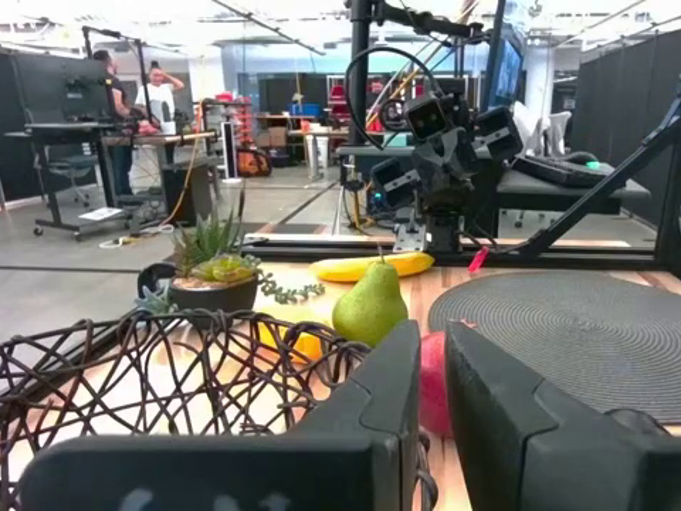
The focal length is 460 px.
Q1. Compute the x-y correction (gripper frame, no approach) needed to point the gripper at the basket at column 168, row 392. No need to be exact. Answer in a sentence.
A1. The gripper is lined up with the basket at column 168, row 392 once it moves 9 inches left and 8 inches down.

Q2. Tell me whether the pear at column 369, row 310 is left or right of the end effector. Answer in a sentence.
A2. With the gripper as reference, the pear at column 369, row 310 sits to the left.

Q3. After going 7.7 inches forward, am I still short of the basket at column 168, row 392? Write 1 for yes and 0 for no.
A3. 1

Q4. Ignoring left-right and up-down, how far ahead of the fingers along the gripper's pointing direction is the pear at column 369, row 310? No need to be exact. Answer in a sentence.
A4. Moving straight along its axis, the tool tip reaches the level of the pear at column 369, row 310 after 13 inches.

